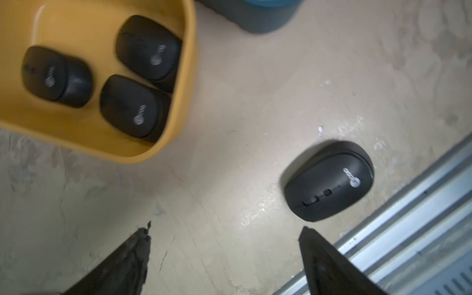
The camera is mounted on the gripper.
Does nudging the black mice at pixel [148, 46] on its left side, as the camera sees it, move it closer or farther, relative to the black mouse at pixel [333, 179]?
Closer
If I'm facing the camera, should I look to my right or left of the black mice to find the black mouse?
Left
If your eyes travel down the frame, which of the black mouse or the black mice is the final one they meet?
The black mouse
